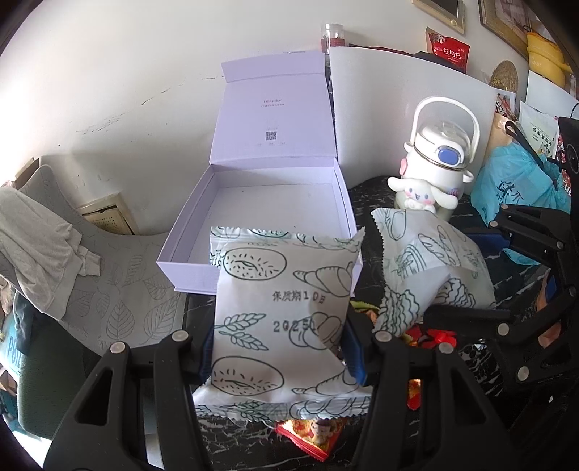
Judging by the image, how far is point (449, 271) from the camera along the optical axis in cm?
7.9

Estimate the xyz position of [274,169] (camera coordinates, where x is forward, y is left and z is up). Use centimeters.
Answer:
(37.5, 1.4, 10.8)

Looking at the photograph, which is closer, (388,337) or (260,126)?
(388,337)

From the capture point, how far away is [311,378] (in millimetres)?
69

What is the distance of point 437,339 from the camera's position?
167 mm

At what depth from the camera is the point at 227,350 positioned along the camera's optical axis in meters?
0.071

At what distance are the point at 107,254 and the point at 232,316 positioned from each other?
82.3 centimetres

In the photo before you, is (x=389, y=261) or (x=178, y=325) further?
(x=178, y=325)

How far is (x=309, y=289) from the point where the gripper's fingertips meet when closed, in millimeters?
52

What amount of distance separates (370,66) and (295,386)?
0.369 m

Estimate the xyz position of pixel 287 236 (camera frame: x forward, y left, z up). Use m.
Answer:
(0.106, -0.002, -0.002)

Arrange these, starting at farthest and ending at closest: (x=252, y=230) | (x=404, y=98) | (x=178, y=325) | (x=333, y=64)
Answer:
(x=178, y=325) → (x=404, y=98) → (x=333, y=64) → (x=252, y=230)

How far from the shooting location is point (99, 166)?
56.0cm

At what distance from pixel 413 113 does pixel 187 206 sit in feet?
1.328

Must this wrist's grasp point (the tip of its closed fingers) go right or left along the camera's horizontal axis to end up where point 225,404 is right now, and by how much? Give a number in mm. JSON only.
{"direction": "left", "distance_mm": 23}

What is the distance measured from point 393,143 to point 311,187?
0.177m

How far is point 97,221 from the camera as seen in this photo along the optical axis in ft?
2.251

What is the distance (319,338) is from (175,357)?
52mm

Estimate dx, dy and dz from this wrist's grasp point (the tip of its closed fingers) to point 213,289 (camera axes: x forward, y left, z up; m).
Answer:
(0.116, 0.081, -0.032)

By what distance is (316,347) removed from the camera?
0.235 feet

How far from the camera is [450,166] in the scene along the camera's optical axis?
0.658 ft

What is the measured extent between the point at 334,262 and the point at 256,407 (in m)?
0.073

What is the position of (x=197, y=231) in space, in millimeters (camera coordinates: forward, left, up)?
(320, 129, 1)

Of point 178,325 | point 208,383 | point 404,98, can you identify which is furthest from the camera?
point 178,325

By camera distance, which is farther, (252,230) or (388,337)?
(252,230)

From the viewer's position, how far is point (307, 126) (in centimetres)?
36.3

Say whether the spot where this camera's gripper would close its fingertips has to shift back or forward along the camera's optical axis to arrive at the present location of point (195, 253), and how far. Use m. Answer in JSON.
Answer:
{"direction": "forward", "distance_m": 0.166}
